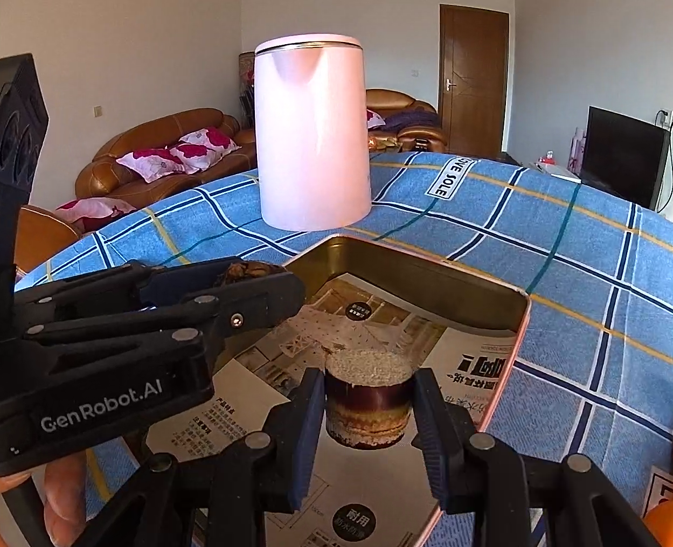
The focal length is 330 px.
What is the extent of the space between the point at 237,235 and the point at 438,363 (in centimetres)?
26.7

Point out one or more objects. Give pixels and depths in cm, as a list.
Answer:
- small layered dessert cup [367,395]: 10.4 cm

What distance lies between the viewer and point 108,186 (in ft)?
5.921

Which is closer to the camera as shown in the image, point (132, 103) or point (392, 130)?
point (132, 103)

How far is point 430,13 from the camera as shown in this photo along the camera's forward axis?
3006 millimetres

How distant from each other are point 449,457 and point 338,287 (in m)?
0.194

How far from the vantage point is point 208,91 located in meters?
3.269

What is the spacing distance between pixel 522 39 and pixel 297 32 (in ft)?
8.995

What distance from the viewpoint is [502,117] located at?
11.704 feet

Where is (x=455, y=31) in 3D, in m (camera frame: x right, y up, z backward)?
(1.379, 3.046, -3.107)

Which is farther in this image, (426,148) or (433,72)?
(433,72)

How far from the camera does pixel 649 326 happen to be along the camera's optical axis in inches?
7.40

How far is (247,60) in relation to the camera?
362.6cm

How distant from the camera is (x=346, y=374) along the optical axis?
111 millimetres

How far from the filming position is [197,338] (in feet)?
0.245

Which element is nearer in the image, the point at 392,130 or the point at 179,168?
the point at 179,168

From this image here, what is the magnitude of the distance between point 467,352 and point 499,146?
176.91 inches

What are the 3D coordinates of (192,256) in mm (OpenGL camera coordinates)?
(-157, 20, -336)
